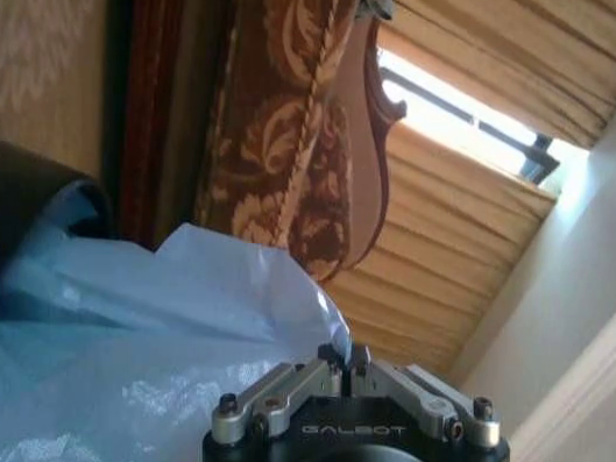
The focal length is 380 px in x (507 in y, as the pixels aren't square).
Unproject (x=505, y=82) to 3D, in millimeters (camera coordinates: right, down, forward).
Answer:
(1162, -656, 2166)

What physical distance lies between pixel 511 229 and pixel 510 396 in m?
0.86

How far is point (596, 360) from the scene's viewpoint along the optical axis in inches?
78.23

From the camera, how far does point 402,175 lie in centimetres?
249.8

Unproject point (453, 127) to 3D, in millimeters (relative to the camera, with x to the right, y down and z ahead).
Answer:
(958, -511, 2451)

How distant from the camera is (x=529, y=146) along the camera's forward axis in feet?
8.24

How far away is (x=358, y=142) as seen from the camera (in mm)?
1792

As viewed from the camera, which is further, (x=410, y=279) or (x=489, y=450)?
(x=410, y=279)

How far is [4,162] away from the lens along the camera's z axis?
0.734 ft

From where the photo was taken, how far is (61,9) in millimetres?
628

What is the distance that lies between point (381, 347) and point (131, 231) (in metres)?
2.55

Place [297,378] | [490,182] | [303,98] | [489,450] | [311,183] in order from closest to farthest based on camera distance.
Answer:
1. [489,450]
2. [297,378]
3. [303,98]
4. [311,183]
5. [490,182]

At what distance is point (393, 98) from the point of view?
176.5cm

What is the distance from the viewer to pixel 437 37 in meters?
2.10

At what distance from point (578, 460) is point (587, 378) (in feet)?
1.18

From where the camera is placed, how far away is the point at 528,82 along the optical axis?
7.088 ft

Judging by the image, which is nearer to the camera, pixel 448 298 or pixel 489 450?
pixel 489 450

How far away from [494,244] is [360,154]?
4.798 ft

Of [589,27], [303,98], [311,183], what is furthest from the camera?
[589,27]

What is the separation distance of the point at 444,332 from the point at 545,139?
133.1 cm

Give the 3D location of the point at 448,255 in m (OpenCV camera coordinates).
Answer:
(1.043, 0.137, 2.760)

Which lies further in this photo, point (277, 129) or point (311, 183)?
point (311, 183)

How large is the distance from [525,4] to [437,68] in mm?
520
